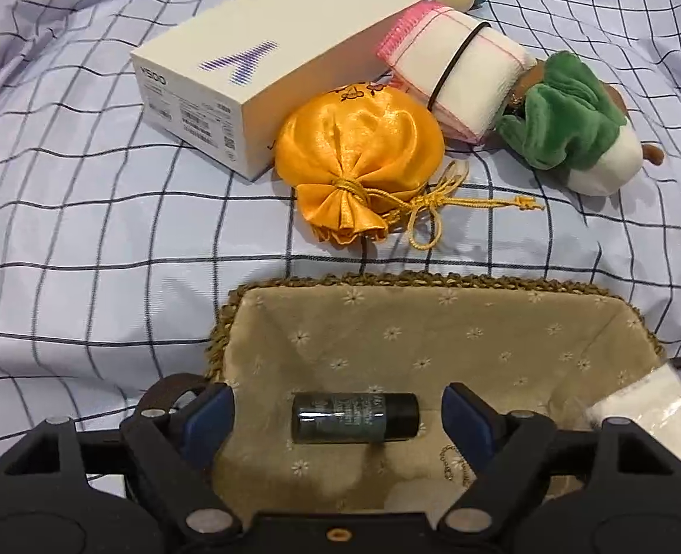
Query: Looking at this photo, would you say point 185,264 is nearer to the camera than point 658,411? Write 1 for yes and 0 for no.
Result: 0
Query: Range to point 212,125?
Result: 0.207 meters.
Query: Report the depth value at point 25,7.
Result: 0.267 meters.
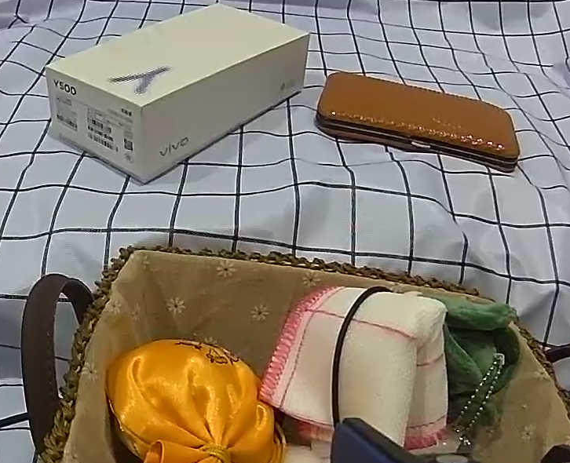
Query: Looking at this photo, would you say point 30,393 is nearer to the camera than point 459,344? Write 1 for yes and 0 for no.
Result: 1
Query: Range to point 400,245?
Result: 0.340 meters.
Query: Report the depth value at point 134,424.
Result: 0.220 meters.
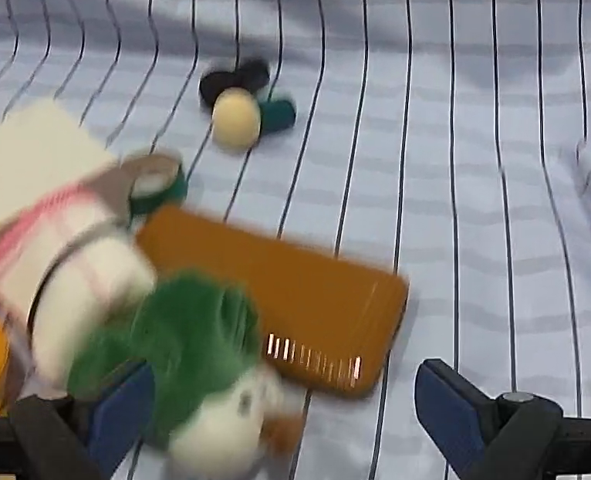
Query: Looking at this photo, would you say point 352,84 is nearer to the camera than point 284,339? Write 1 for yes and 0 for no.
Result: 0
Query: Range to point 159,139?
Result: 0.407 meters.
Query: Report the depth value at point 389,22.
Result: 0.429 meters.
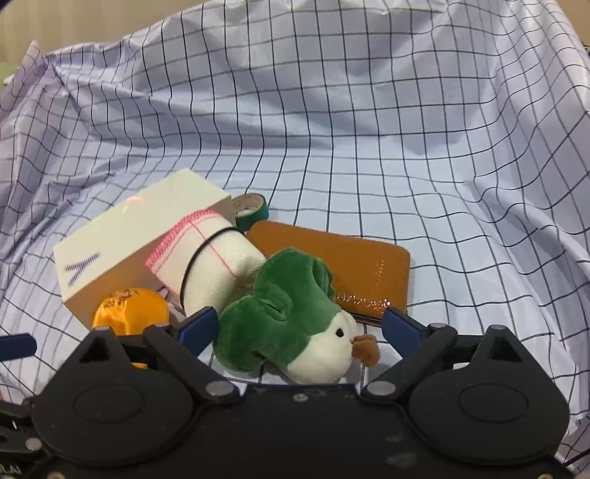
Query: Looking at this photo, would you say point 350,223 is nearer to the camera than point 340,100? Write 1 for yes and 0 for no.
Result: 1
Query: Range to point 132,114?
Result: 0.356 meters.
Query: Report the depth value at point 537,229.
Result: 0.216 meters.
